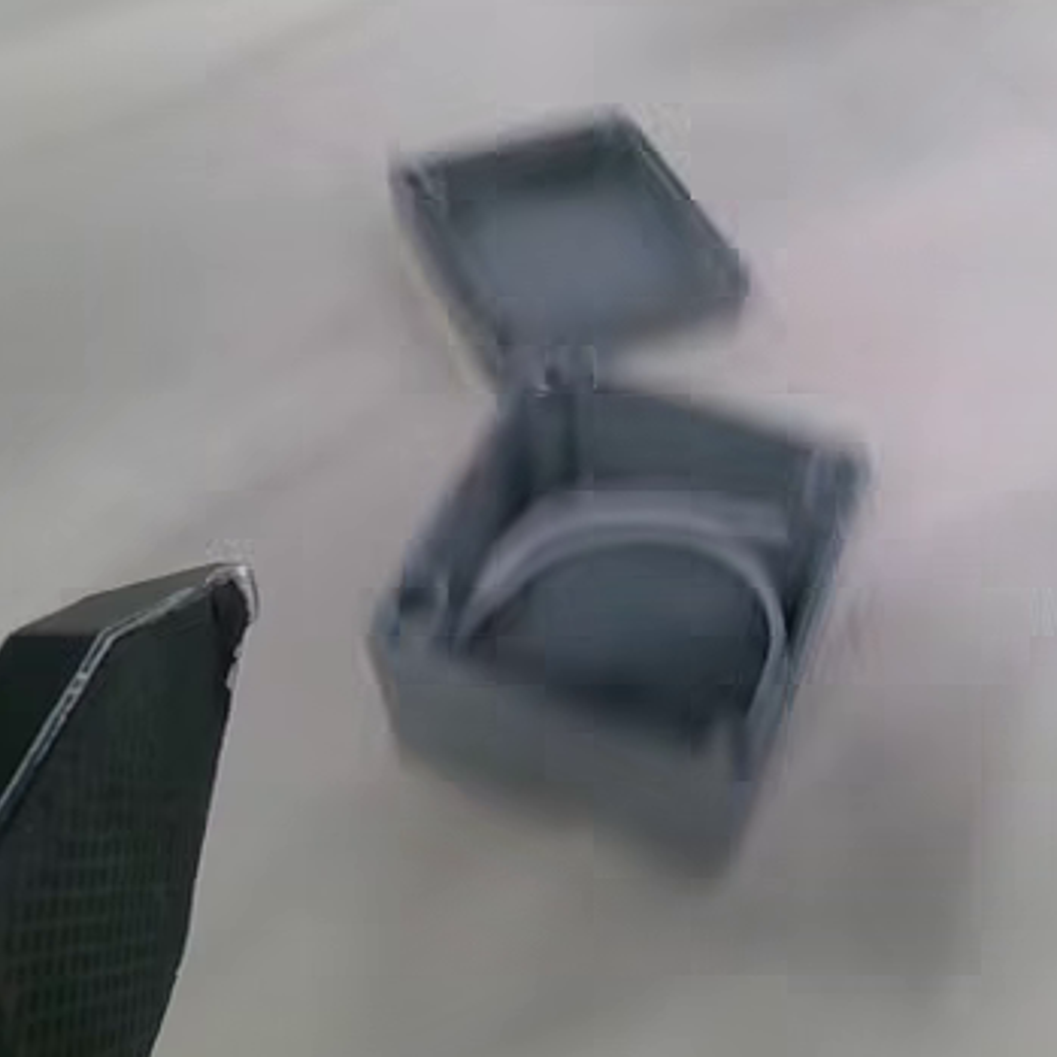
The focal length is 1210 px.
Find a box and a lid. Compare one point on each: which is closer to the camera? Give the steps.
Box: pixel (613, 607), depth ≈ 19.6 cm
Lid: pixel (567, 240), depth ≈ 30.4 cm
Compare the depths: 19.6 < 30.4
Closer: box
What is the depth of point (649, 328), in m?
0.29
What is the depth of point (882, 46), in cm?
36.8
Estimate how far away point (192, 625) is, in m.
0.09
